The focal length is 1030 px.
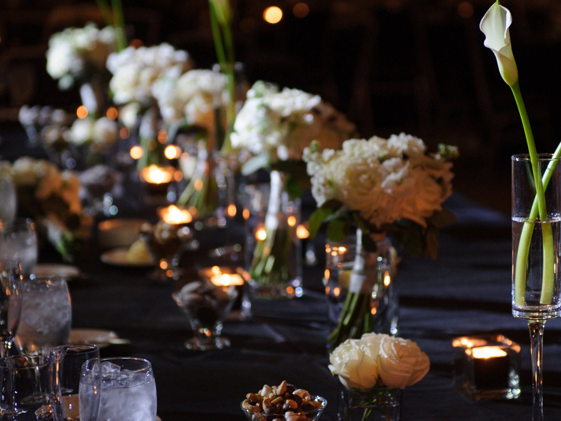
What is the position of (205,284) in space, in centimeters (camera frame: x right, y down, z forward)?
(-14, 13, 190)

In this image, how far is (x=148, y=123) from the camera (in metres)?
3.26

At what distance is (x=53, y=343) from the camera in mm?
1544

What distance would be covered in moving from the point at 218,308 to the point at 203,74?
3.62 feet

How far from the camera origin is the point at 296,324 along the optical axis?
78.9 inches

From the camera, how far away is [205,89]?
2760 mm

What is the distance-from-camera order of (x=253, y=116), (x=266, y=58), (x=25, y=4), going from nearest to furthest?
(x=253, y=116)
(x=266, y=58)
(x=25, y=4)

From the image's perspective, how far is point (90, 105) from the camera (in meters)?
3.78

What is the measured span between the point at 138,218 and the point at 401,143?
1.41 m

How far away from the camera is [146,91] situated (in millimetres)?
3164

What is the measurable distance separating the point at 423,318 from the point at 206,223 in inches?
38.7

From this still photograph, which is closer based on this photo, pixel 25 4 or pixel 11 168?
pixel 11 168

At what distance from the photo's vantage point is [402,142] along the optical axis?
1657 mm

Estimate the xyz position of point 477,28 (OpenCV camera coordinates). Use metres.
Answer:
(1.52, -1.41, 7.86)

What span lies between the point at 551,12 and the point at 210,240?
735 cm

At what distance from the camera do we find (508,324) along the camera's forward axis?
1961 millimetres

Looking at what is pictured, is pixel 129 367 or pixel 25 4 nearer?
pixel 129 367

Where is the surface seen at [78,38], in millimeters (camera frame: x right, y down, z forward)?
(-715, -609, 3689)

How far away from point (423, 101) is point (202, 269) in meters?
6.20

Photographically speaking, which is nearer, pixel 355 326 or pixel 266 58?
pixel 355 326

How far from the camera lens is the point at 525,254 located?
4.20 feet

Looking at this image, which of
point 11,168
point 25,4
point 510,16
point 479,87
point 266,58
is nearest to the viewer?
point 510,16

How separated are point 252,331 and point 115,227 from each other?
2.55ft
